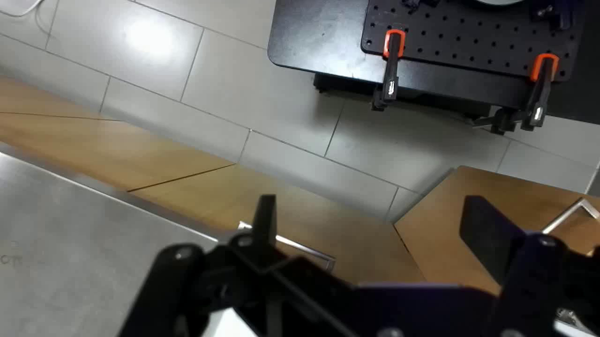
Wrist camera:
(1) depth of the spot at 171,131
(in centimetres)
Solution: 123.2 cm
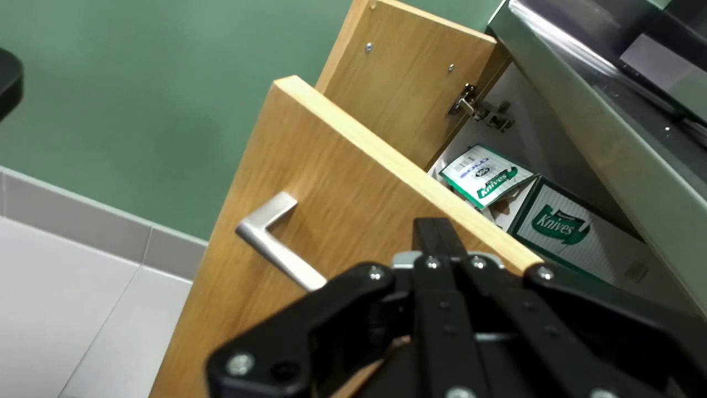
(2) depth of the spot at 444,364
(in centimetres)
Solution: 7.7 cm
